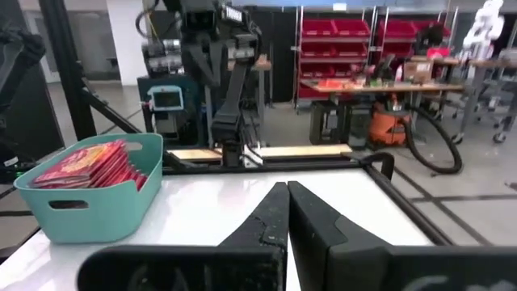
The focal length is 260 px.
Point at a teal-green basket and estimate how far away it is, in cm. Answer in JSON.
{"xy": [90, 205], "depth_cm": 40.9}
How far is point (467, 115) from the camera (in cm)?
310.3
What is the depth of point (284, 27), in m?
4.089
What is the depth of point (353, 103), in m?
2.876
